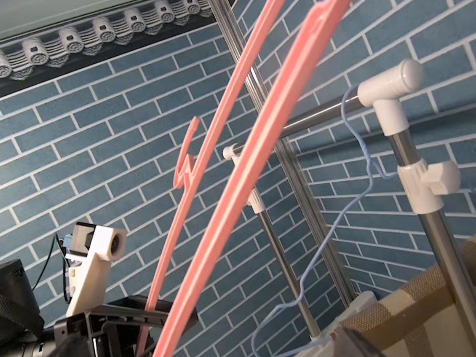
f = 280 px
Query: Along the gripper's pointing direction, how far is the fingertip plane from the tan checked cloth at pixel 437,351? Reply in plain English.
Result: Ignoring sideways offset, the tan checked cloth at pixel 437,351 is ahead of the fingertips along the approach axis by 138mm.
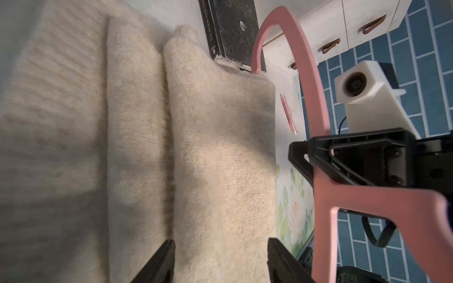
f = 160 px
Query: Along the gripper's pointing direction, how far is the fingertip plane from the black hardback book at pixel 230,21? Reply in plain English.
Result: Ignoring sideways offset, the black hardback book at pixel 230,21 is ahead of the fingertips along the approach axis by 236mm.
